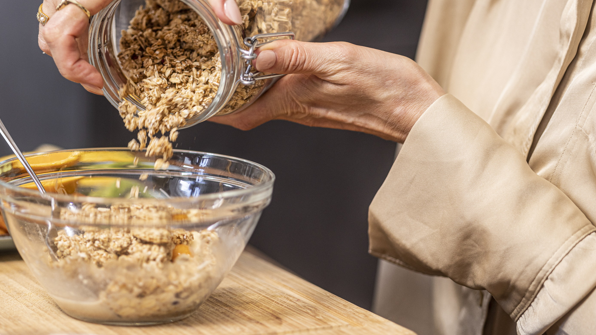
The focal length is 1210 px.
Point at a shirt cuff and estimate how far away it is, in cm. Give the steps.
Location: (473, 209)
Endpoints: (397, 156), (555, 266)
Size in the image = √((555 - 397)² + (266 - 156)²) = 193 px
Actual size ≈ 12.4 cm
Distance = focal length × actual size / size in the image = 1210 × 12.4 / 193 = 77.7 cm
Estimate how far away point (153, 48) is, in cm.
79.2
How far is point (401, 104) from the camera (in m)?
0.809
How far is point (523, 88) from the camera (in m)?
0.867
